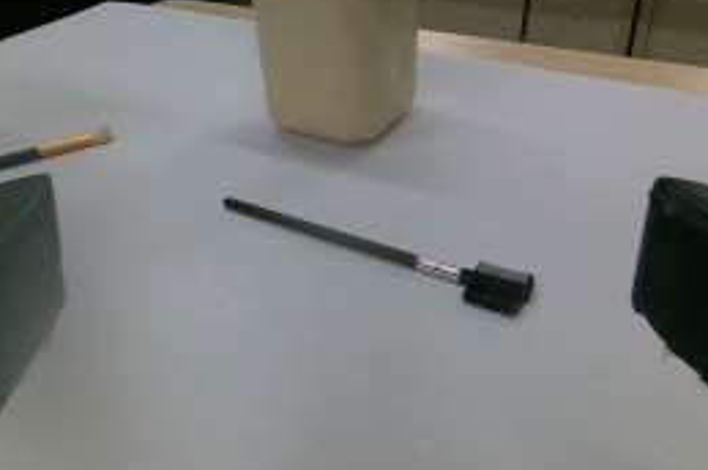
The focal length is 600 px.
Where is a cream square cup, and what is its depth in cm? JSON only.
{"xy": [337, 39], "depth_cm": 33.0}
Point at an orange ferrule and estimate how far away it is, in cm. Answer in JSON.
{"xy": [66, 146], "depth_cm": 40.0}
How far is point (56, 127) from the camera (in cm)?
43.9
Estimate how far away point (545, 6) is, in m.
1.454
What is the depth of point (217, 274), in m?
0.281
